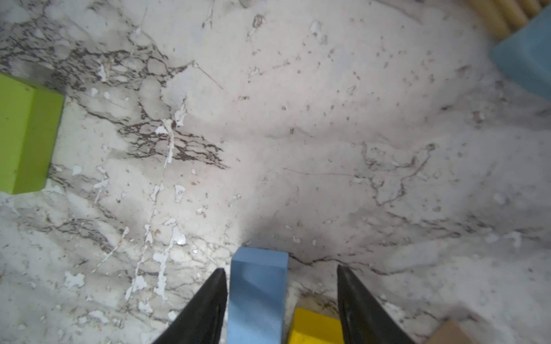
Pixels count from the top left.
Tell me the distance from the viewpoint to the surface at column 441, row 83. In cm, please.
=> 9.4 cm
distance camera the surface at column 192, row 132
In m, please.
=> 0.110 m
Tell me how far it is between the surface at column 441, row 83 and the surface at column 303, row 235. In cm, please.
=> 9.9 cm
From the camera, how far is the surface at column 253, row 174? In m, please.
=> 0.108 m
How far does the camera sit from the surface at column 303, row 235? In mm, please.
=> 107 mm
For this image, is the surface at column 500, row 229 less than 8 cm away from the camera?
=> no
